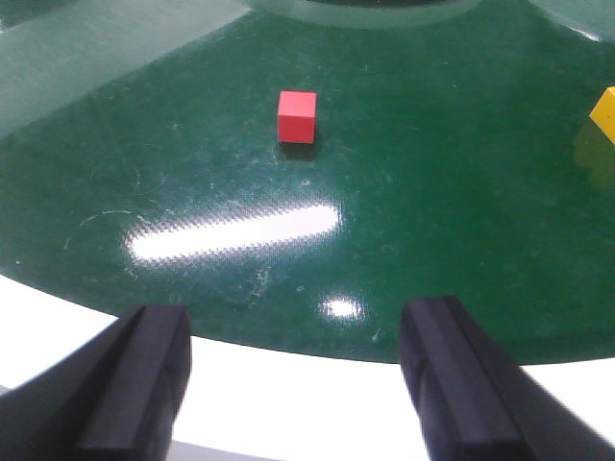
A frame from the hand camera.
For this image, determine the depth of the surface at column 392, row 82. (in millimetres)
519 millimetres
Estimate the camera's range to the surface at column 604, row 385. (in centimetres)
28.9 centimetres
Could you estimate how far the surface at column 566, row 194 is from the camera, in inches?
16.6 inches
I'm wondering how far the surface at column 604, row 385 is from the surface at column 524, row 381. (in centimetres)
26.5 centimetres
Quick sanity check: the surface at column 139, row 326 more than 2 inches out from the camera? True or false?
true
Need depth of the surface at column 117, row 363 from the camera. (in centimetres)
9.1 centimetres
